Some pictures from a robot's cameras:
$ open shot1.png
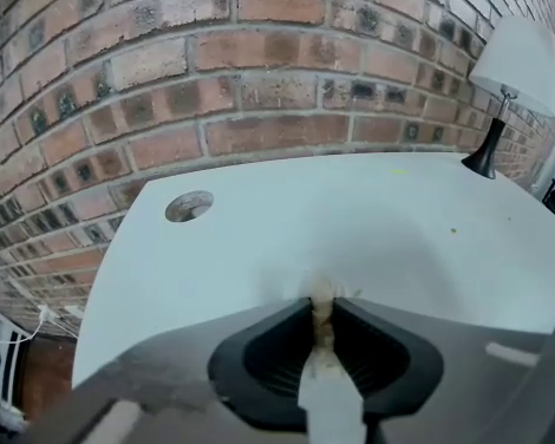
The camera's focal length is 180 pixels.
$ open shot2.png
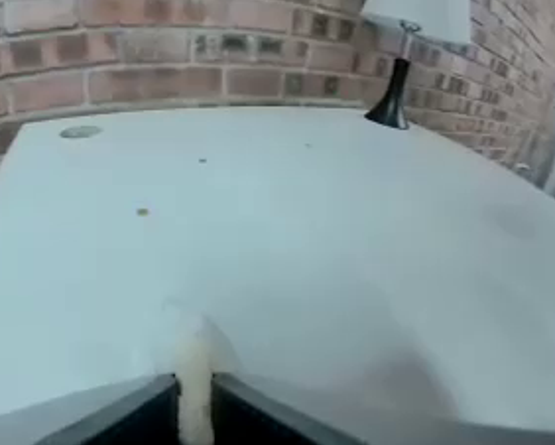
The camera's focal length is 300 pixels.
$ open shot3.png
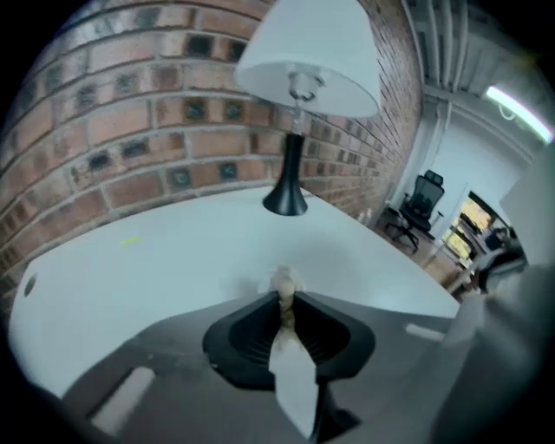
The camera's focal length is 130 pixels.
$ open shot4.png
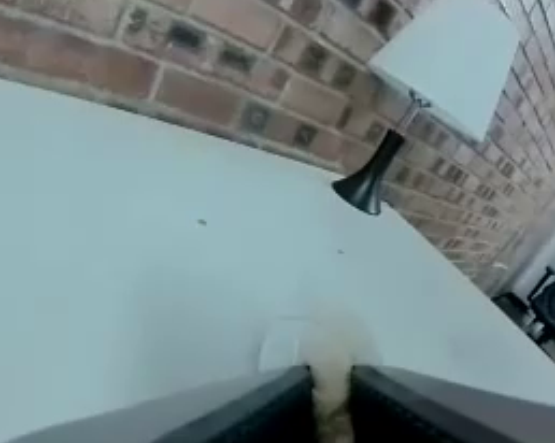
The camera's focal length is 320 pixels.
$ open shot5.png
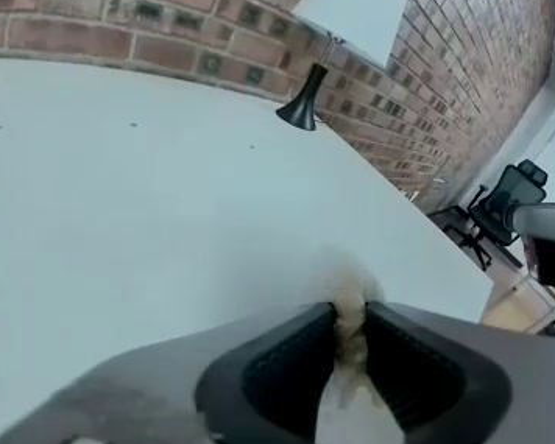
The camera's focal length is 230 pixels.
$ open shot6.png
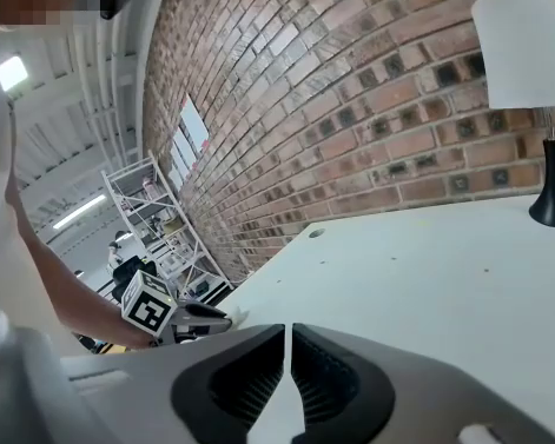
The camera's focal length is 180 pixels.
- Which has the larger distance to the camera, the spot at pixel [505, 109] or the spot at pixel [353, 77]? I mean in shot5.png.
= spot at pixel [505, 109]
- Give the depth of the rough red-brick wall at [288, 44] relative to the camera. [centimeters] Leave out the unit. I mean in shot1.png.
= 18
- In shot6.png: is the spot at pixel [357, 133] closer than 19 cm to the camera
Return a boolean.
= False
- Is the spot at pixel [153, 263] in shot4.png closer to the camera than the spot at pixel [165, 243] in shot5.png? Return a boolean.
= False
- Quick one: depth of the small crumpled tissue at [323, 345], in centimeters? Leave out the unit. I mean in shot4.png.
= 11
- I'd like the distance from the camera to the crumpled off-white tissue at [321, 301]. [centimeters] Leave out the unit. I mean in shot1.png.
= 11
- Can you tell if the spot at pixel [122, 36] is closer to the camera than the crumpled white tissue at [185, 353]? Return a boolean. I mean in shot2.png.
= False
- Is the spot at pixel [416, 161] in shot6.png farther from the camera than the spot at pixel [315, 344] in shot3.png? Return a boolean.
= True
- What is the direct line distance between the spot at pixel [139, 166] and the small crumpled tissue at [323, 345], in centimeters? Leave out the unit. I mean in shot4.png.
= 26
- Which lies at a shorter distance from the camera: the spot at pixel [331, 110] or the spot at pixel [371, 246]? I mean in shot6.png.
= spot at pixel [371, 246]
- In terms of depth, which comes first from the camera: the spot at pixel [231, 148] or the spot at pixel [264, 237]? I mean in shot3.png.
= spot at pixel [264, 237]
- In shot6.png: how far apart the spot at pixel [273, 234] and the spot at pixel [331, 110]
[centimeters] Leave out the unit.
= 66
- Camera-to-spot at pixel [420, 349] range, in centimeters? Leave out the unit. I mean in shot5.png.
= 6
